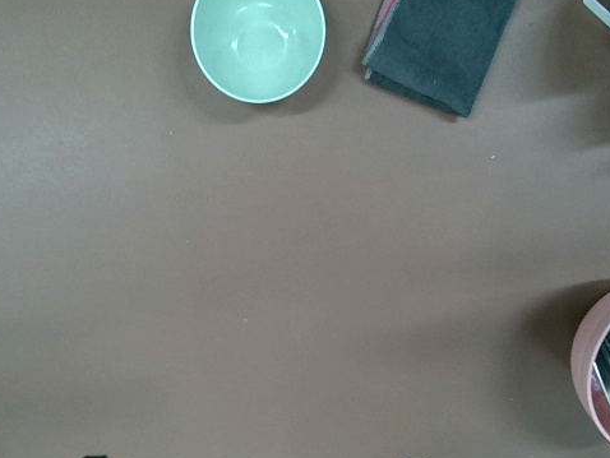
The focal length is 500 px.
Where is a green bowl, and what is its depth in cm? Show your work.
Location: (258, 33)
Opposite edges: (192, 43), (323, 43)
Span in the image = 323 - 192 = 131 px
True span: about 11.9 cm
Depth = focal length * true span / span in the image = 500 * 11.9 / 131 = 45.4 cm
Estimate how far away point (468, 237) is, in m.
0.531
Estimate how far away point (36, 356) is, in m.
0.564
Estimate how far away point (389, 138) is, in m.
0.508
